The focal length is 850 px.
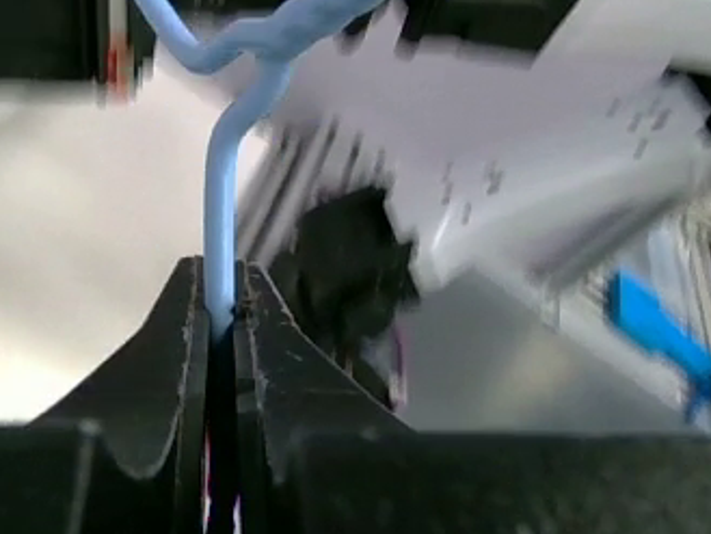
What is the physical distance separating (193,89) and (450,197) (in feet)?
1.088

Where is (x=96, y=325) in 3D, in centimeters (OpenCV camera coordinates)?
(-17.1, 3.9, 54.5)

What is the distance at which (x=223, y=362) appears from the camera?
10.5 cm

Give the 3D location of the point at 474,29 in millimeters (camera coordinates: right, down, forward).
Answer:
(49, -99, 352)

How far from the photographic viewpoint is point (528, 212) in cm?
52.8

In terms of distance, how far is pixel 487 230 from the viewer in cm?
53.0

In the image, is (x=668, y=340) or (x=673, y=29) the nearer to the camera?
(x=673, y=29)

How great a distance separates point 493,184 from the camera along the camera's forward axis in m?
0.535

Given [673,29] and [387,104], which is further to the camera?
[387,104]

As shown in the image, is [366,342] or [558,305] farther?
[558,305]

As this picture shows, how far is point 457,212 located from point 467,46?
18.1 centimetres

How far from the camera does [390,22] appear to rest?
0.790 m

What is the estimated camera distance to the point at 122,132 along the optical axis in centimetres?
66.9

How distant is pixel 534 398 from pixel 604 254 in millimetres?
189

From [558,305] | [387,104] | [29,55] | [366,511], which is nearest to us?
[366,511]

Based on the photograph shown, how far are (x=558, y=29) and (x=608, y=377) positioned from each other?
601mm

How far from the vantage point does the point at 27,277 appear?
0.531 m

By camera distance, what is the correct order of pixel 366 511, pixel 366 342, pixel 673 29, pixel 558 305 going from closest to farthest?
1. pixel 366 511
2. pixel 673 29
3. pixel 366 342
4. pixel 558 305

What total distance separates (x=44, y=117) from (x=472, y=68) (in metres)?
0.402

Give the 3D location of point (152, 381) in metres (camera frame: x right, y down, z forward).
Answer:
(-0.022, 0.013, 0.092)

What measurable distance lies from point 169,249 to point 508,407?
33.6 centimetres

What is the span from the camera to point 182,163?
69.4 cm

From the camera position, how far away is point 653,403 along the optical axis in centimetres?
92.9
